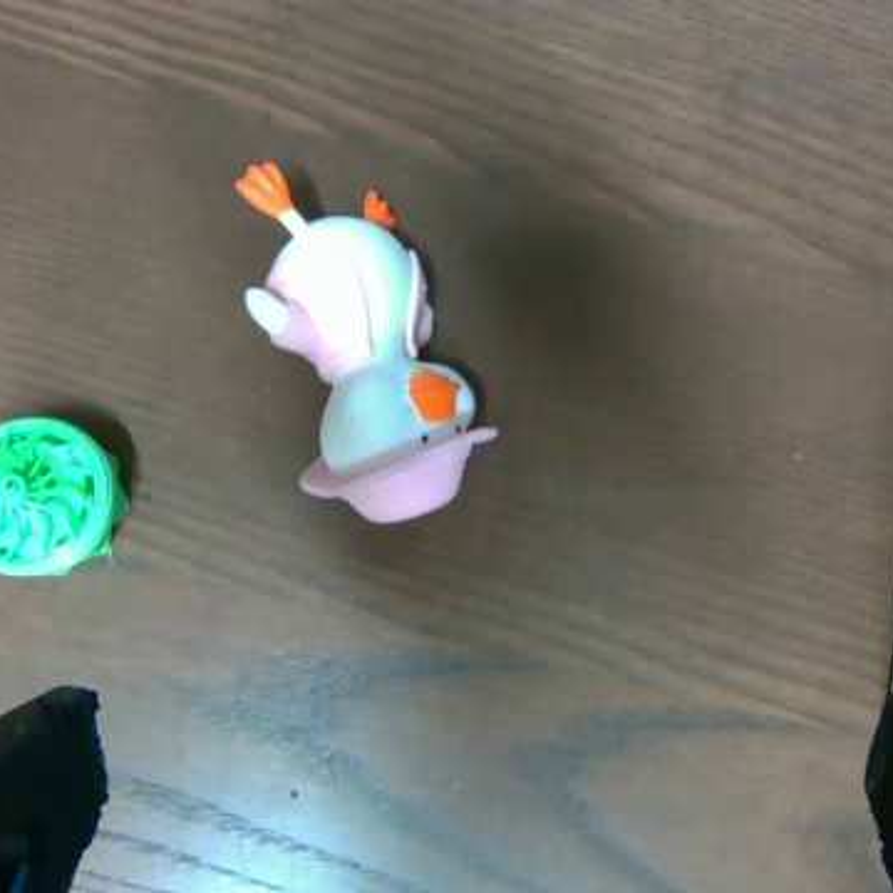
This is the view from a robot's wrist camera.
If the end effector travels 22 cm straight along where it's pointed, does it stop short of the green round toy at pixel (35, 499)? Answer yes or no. no
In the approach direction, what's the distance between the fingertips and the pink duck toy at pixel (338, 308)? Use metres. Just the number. 0.182
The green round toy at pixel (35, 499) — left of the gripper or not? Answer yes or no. yes
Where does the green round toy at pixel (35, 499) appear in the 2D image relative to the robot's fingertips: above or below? above
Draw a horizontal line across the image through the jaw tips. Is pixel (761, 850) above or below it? below
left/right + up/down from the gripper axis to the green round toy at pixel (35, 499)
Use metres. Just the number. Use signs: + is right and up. (-0.140, -0.056)
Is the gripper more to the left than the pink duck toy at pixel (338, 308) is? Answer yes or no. no
